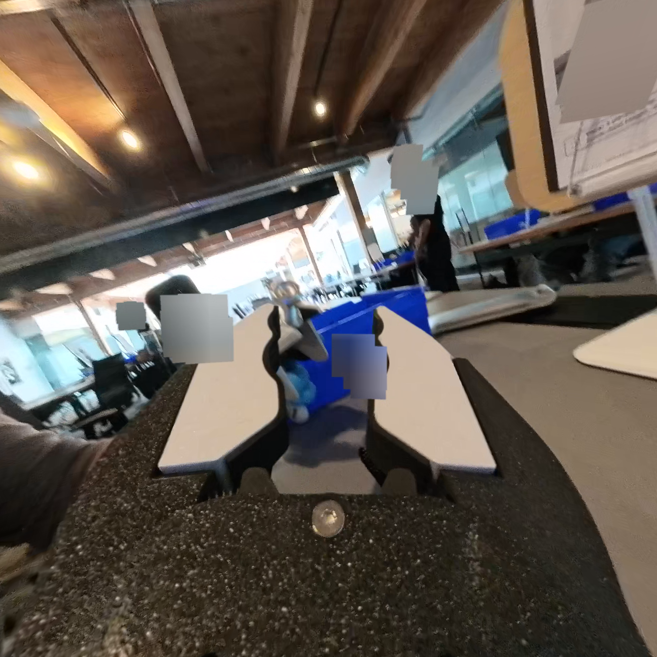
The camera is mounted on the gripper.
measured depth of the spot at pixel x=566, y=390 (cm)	24
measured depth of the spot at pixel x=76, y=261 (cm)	435
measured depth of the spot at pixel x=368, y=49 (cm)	348
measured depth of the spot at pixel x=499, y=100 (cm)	367
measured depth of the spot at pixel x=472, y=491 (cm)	6
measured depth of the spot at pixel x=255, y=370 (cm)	9
